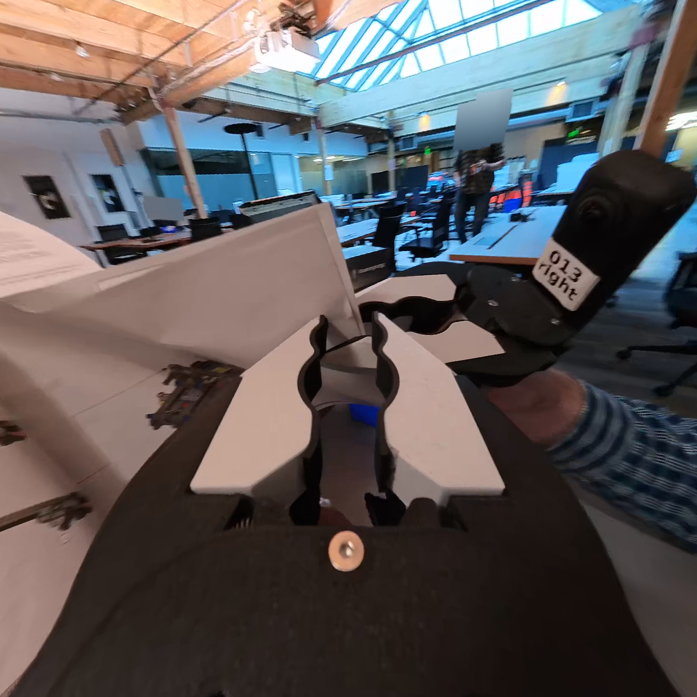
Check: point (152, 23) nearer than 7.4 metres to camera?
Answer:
yes
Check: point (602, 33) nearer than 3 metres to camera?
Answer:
no
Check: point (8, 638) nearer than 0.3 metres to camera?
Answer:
yes
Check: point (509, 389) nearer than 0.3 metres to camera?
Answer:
yes
